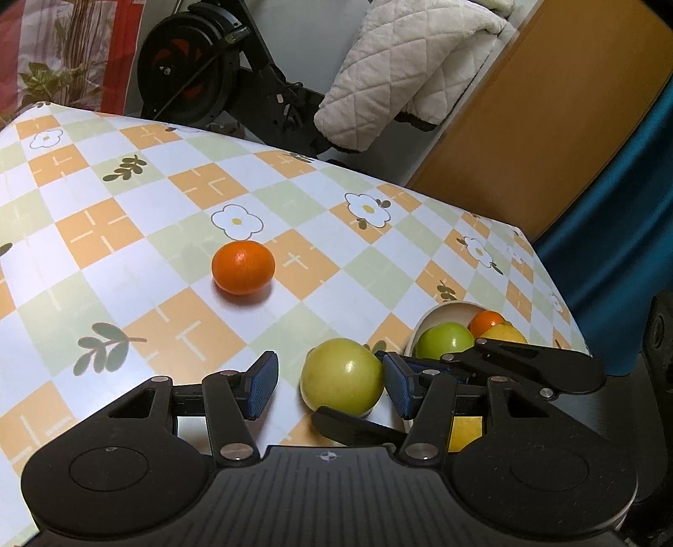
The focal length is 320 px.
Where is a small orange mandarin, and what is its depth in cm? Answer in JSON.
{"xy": [244, 266], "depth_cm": 18.4}
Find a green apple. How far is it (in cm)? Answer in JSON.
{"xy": [342, 375], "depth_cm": 14.2}
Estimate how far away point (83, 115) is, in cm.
24.2
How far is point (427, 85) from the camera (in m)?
0.598
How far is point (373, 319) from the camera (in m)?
0.241
